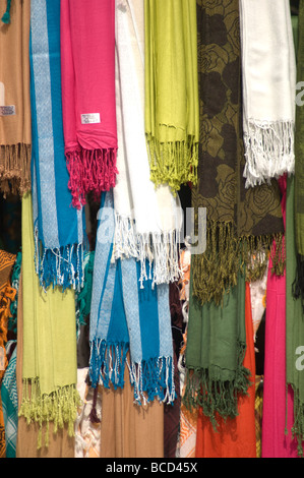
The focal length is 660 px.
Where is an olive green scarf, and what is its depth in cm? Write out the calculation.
Location: (217, 355)
Edge pixels: (213, 423), (240, 277)
Size in pixels = sqrt((240 - 213)^2 + (423 - 277)^2) = 148 px
Actual size ≈ 30.9 cm
Depth = focal length * actual size / size in pixels = 660 * 30.9 / 148 = 137.8 cm
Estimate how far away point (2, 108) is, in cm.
130.7
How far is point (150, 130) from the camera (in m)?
1.28
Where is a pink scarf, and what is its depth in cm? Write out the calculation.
Location: (277, 367)
Edge pixels: (277, 457), (281, 178)
Size in pixels = sqrt((281 - 277)^2 + (457 - 178)^2) = 279 px
Actual size ≈ 58.2 cm
Depth = focal length * actual size / size in pixels = 660 * 58.2 / 279 = 137.7 cm
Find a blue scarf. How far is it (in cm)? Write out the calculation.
Location: (128, 321)
Edge pixels: (104, 193), (146, 401)
Size in pixels = sqrt((146 - 104)^2 + (401 - 193)^2) = 212 px
Actual size ≈ 43.9 cm
Depth = focal length * actual size / size in pixels = 660 * 43.9 / 212 = 136.7 cm
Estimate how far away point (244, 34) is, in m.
1.27
